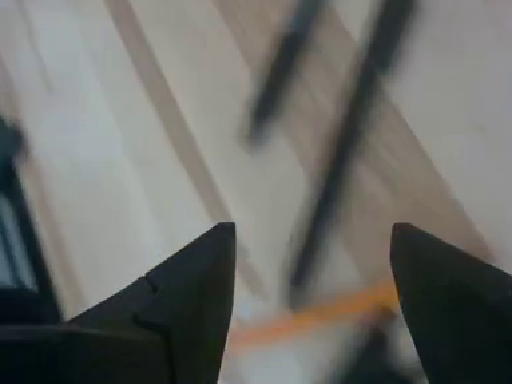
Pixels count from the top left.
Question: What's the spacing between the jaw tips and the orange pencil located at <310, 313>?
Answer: 8.1 centimeters.

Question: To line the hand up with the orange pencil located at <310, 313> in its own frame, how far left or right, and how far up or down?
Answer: 0.5 centimeters to the right and 6.4 centimeters down.

